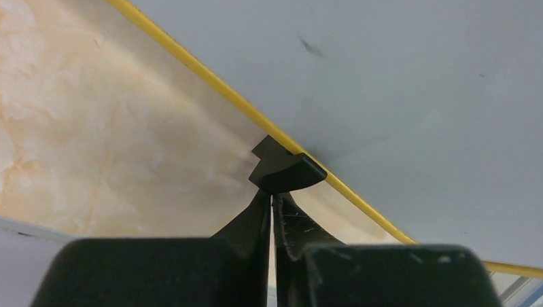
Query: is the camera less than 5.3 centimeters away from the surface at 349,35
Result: no
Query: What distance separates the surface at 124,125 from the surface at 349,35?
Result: 10.7 centimeters or so.
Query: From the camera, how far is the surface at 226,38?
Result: Looks like 12.0 centimeters.
